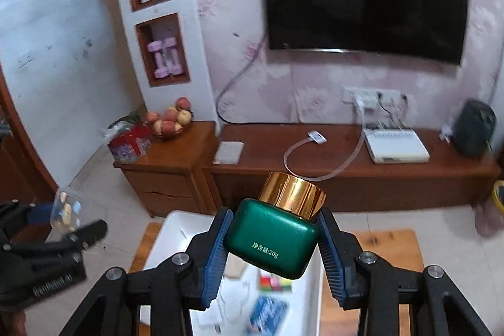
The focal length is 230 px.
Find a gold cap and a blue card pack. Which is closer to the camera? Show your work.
Gold cap: at (291, 193), depth ≈ 10.9 cm
Blue card pack: at (268, 313), depth ≈ 32.0 cm
Depths: 10.9 < 32.0
Answer: gold cap
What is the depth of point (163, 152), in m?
1.03
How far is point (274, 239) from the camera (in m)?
0.10
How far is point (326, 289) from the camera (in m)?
0.38
